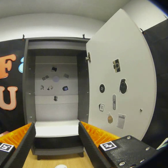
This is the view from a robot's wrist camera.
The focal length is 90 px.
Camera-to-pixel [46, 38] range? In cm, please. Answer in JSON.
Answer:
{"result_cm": 46.1}
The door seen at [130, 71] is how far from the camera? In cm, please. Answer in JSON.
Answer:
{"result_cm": 24.9}
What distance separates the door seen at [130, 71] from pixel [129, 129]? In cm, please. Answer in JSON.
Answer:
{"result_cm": 18.5}
